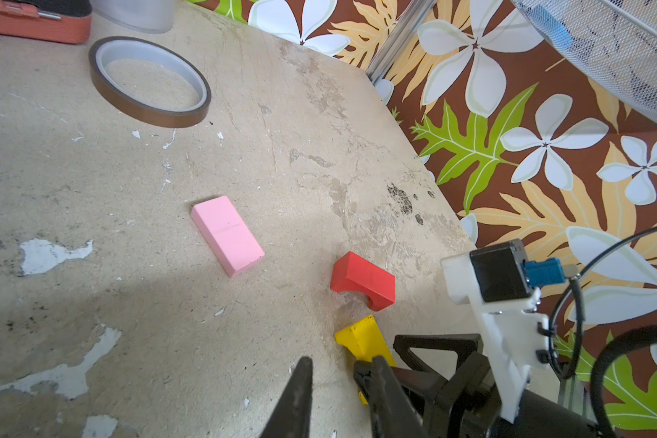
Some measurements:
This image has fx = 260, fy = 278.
> Leave the leftmost of the two items and take the other. Which one gets taken, the pink block at x=227, y=234 or the red block at x=357, y=275? Format: JSON
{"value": "the red block"}
> If the gripper moved sideways into the pink block at x=227, y=234, which side of the gripper, left or right, would lead into the contact, as the camera sees it? Format: JSON
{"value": "left"}
